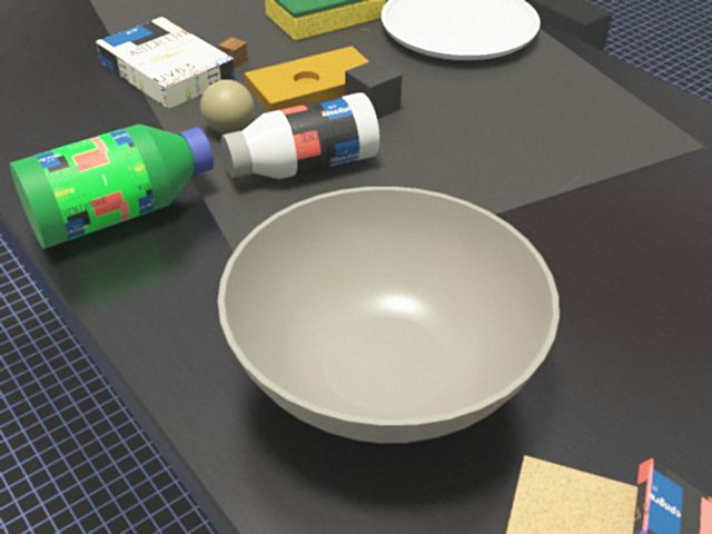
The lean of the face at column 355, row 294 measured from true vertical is 52 deg.
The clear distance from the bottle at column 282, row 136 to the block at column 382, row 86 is 2.2 cm.
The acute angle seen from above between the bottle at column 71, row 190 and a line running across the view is 32 deg.
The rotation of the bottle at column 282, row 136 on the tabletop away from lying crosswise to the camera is 23 deg.
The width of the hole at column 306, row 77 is 2.2 cm.
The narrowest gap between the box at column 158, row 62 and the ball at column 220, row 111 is 3.6 cm.
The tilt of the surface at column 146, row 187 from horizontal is 79 deg.
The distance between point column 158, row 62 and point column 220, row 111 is 10.4 cm.
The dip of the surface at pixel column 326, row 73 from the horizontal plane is 0 deg.
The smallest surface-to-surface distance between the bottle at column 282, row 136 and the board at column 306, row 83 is 5.1 cm.
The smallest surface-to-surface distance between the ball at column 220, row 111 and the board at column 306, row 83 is 1.8 cm.
